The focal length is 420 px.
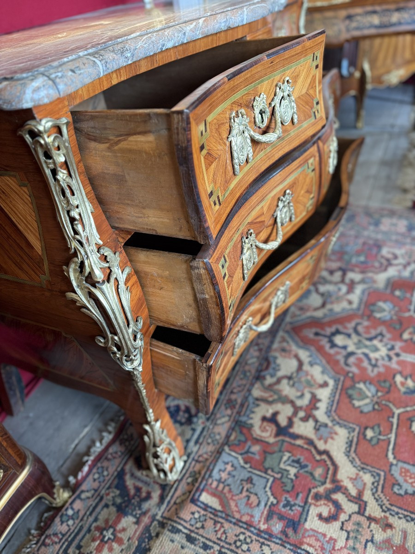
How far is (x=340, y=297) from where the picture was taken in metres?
1.35

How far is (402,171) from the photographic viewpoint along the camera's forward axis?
6.61 ft

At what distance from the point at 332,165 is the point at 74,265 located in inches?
28.9

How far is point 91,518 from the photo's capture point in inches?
34.0

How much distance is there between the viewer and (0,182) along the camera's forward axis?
20.7 inches

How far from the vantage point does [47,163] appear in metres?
0.45

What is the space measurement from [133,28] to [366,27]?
1.34 meters

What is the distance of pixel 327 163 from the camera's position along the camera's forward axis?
0.98m

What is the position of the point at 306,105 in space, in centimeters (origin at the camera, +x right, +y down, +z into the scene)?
(19, -33, 81)

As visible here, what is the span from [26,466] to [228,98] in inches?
28.4

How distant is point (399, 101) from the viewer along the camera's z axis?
2811 mm

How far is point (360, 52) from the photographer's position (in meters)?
2.24

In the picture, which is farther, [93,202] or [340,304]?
[340,304]

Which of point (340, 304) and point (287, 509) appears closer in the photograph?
point (287, 509)

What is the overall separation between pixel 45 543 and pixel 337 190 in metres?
1.13

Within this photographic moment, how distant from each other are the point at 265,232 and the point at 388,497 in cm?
59

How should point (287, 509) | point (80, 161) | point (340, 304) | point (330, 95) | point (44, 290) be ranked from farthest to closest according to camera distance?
point (340, 304), point (330, 95), point (287, 509), point (44, 290), point (80, 161)

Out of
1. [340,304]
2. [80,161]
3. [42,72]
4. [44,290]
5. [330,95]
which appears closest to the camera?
[42,72]

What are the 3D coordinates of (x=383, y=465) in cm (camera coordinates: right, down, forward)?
(38, 40, 90)

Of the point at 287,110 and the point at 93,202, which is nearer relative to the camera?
the point at 93,202

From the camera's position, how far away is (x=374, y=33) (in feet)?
5.26

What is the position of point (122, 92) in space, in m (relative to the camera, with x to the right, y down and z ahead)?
(-0.19, -0.41, 0.93)

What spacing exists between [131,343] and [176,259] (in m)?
0.14
